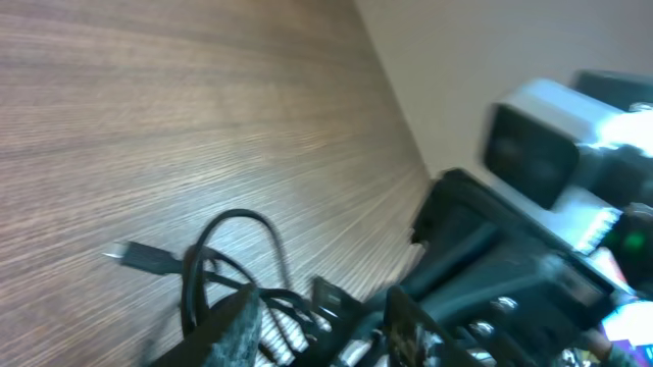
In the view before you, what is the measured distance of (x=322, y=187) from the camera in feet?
1.477

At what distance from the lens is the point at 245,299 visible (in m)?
0.080

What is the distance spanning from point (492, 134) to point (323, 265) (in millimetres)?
291

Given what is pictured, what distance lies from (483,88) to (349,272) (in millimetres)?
544

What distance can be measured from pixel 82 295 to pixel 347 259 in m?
0.301

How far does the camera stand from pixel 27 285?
18.7cm

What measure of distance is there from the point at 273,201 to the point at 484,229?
248 millimetres

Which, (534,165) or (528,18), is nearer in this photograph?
(534,165)

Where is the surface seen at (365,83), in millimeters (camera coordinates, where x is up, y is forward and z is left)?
(212, 691, -80)

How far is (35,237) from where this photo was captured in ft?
0.644

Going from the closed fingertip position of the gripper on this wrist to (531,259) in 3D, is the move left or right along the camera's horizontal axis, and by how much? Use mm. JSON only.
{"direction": "right", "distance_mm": 91}

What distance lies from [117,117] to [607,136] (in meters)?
0.303

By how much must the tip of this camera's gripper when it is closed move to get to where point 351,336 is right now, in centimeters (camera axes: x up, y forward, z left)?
(-2.9, 4.0, -1.1)

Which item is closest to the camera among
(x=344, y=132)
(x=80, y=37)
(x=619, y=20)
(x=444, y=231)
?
(x=444, y=231)

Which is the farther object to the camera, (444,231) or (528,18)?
(528,18)

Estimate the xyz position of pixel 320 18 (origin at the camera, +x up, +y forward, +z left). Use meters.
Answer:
(0.310, 0.616, 0.012)

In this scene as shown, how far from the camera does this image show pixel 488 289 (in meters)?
0.137

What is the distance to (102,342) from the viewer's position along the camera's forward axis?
0.206m

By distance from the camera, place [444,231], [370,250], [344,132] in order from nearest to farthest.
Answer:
[444,231]
[370,250]
[344,132]

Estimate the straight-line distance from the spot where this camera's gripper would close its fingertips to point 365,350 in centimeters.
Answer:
5.5

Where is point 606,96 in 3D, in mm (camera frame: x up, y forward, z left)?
(47, 176, -150)

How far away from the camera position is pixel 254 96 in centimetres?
39.7

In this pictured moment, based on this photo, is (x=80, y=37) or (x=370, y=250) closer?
(x=80, y=37)

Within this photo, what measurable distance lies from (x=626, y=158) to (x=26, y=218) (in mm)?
300

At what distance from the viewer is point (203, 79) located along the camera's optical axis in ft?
1.118

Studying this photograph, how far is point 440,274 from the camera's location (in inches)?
5.77

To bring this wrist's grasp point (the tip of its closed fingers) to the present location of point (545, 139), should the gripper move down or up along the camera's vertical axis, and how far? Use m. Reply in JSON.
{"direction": "up", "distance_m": 0.051}
